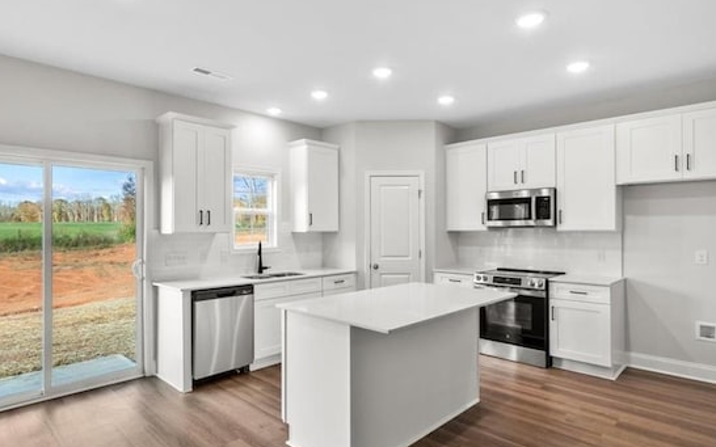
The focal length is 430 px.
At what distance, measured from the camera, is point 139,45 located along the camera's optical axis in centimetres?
316

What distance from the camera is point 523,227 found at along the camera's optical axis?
523 centimetres

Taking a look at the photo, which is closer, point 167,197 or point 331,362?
point 331,362

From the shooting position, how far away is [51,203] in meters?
3.55

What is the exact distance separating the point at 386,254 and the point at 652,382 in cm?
291

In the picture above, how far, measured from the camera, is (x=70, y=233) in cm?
367

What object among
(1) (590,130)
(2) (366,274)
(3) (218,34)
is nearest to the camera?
(3) (218,34)

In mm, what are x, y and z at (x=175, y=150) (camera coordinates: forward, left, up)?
(4021, 1735, 694)

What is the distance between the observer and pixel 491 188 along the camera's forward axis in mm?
5280

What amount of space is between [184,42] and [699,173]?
4.44 meters

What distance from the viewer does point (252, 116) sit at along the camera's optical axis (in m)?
5.03

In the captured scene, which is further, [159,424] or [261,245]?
[261,245]

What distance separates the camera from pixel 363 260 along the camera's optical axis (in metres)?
5.42

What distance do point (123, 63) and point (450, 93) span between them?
3.01 metres

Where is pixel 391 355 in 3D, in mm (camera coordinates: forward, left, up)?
(2717, -206, -834)

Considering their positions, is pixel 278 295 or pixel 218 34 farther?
pixel 278 295

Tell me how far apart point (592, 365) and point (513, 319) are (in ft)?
2.66

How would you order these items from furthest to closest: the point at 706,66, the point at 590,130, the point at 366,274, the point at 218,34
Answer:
1. the point at 366,274
2. the point at 590,130
3. the point at 706,66
4. the point at 218,34

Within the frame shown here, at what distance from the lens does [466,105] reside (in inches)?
192

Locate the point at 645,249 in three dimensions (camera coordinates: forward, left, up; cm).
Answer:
(450, -288, -27)

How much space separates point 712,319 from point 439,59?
346 cm

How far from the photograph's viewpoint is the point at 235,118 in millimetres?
4851

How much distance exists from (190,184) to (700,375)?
5126 millimetres
